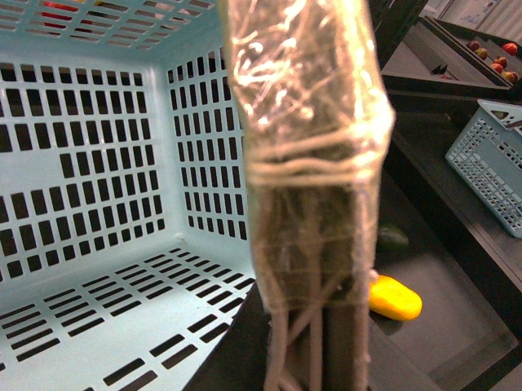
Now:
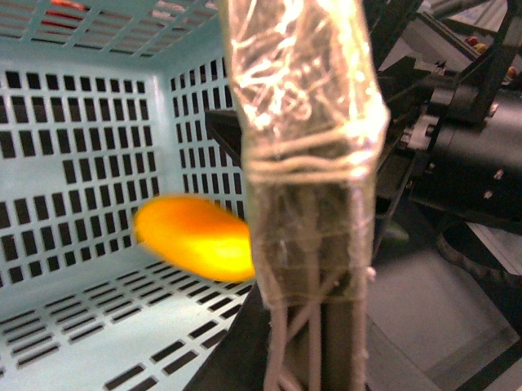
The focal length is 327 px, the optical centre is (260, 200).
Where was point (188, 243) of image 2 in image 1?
moved
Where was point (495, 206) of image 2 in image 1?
moved
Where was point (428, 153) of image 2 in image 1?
moved
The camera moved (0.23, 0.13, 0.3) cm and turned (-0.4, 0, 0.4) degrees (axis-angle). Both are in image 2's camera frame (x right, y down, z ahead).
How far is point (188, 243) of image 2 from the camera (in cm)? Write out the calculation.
Match in image 1: it moved, so can't triangulate
Depth by eye ≈ 25.2 cm
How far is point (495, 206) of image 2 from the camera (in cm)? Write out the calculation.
Match in image 1: it moved, so can't triangulate
Depth by eye ≈ 13.0 cm
